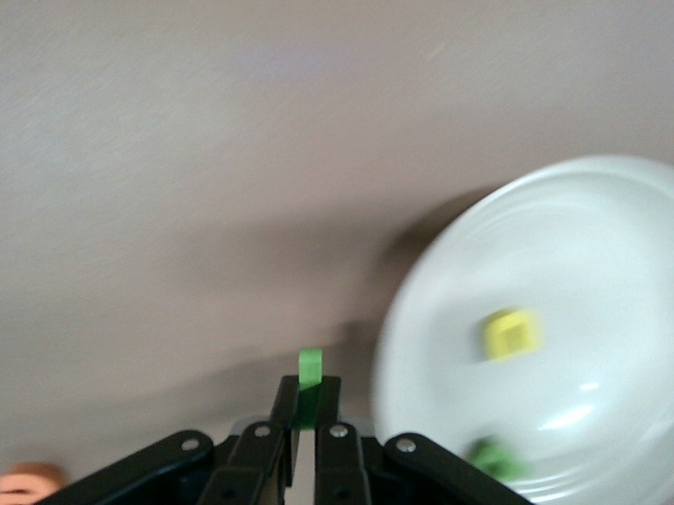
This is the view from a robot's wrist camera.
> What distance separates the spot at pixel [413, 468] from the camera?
approximately 10.1 centimeters
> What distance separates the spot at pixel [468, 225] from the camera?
approximately 18.5 centimeters
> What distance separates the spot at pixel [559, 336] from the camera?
approximately 21.8 centimeters
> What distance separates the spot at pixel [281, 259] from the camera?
approximately 18.9 centimeters
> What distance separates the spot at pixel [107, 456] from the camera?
approximately 19.0 centimeters
